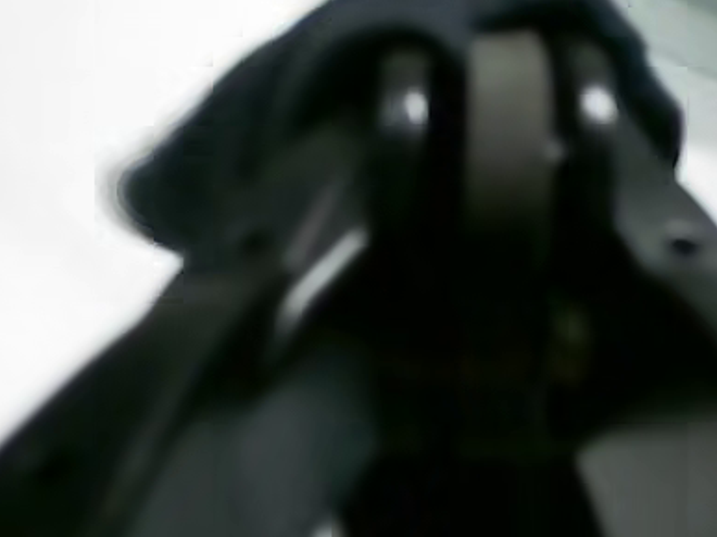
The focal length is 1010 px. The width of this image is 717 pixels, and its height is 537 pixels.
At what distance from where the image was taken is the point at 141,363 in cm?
7.7

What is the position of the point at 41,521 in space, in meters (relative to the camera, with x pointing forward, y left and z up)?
(0.063, 0.018, -0.014)

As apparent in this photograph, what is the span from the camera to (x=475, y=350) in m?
0.105

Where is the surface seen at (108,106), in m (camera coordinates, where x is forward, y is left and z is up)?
(0.433, 0.104, 0.069)

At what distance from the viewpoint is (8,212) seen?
15.56 inches

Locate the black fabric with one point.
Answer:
(304,102)

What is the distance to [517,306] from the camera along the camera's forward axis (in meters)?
0.103

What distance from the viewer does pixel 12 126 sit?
412mm

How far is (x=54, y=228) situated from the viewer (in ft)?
1.306

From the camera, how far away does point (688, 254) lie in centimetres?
8.5

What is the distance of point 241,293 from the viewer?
84 millimetres
